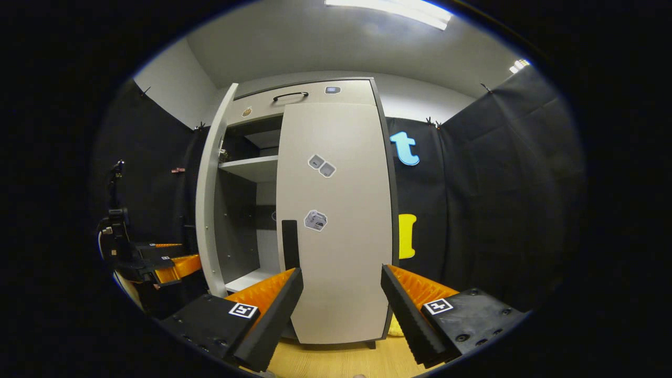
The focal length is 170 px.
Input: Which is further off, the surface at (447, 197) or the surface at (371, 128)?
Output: Of the two, the surface at (447, 197) and the surface at (371, 128), the farther is the surface at (447, 197).
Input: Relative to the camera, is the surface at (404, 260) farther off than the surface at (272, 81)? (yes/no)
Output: No.
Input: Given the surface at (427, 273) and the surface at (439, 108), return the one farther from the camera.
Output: Comparing the surface at (439, 108) and the surface at (427, 273), the more distant object is the surface at (439, 108).
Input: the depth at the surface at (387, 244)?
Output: By my estimate, the surface at (387, 244) is 32.1cm from the camera.
